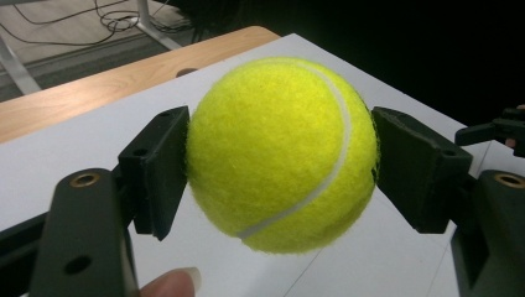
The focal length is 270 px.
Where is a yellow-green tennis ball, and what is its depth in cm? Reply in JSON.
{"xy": [282, 141], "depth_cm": 7.9}
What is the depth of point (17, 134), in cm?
31.1
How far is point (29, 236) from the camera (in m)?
0.07
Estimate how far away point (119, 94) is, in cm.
38.4
